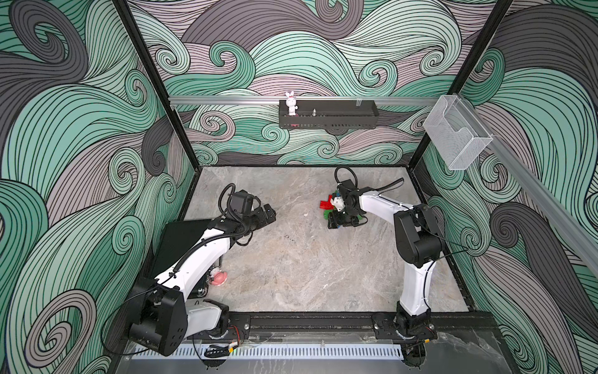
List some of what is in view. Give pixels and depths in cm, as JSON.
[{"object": "black base rail", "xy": [425, 322], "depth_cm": 65.2}, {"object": "white rabbit figurine", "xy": [291, 102], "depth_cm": 90.7}, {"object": "pink white small toy", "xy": [217, 277], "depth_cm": 82.7}]
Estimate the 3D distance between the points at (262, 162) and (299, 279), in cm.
65.3
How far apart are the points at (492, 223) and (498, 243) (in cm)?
6.6
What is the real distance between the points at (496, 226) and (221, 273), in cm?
97.5
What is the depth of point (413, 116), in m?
1.054
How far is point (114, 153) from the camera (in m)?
0.712
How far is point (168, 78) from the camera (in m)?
0.910
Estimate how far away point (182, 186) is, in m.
1.141
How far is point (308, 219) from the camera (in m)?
1.024
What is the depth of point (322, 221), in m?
1.014
